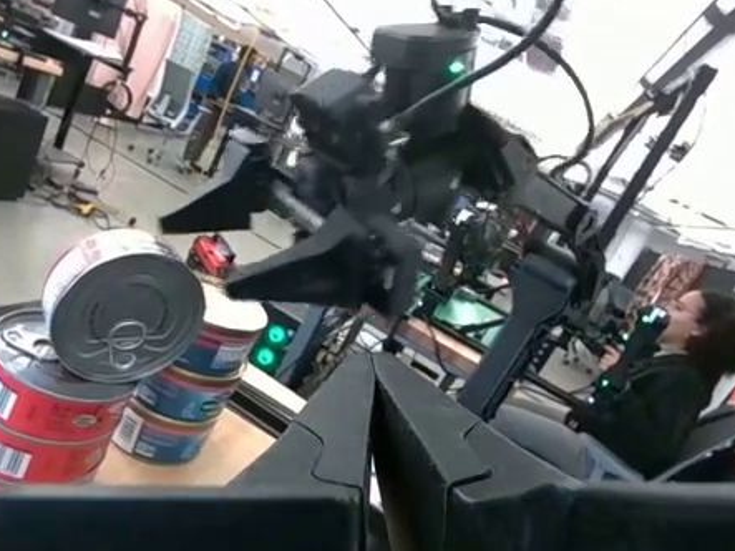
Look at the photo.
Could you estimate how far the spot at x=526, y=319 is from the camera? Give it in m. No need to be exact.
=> about 0.63 m
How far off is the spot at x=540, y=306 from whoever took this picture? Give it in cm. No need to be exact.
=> about 62 cm
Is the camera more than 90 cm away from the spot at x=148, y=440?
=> no
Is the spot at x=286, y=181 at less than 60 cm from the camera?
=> yes
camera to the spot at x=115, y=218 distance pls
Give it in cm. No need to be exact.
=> about 350 cm
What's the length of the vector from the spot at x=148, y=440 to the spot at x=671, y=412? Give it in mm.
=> about 1688 mm
